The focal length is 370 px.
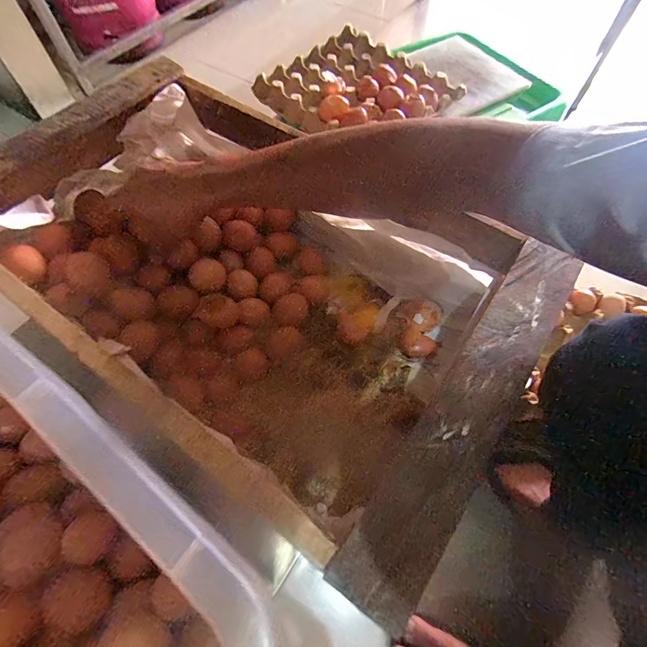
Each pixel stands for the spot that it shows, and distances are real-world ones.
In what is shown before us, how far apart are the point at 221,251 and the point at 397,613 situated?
1.399ft

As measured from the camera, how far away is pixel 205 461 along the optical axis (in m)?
0.256

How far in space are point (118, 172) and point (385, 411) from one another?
0.477 meters

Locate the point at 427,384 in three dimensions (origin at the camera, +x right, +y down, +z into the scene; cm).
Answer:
(13.0, 7.7, 46.2)

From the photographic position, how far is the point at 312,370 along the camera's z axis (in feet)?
1.541

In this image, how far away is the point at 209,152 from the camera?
1.661 ft

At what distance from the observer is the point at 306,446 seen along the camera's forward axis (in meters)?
0.420

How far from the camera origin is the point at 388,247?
487 mm

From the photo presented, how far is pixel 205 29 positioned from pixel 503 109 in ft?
3.967

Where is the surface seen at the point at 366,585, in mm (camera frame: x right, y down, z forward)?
(25, 153, 214)

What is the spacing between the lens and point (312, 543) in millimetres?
235

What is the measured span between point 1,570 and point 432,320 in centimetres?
52.0

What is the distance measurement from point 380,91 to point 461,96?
15.3cm

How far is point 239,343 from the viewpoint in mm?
471

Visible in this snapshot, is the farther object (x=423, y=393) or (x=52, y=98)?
(x=52, y=98)

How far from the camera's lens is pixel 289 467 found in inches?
15.80

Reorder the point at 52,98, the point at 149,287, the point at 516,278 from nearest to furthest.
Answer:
1. the point at 516,278
2. the point at 149,287
3. the point at 52,98

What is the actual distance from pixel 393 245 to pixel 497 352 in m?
0.240

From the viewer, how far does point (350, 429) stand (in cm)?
43.9

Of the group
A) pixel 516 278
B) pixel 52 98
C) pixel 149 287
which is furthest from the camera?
pixel 52 98

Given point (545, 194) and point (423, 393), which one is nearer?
point (545, 194)

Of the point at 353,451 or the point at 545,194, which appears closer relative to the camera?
the point at 545,194

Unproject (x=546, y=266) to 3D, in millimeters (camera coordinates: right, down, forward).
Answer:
(196, -51, 324)
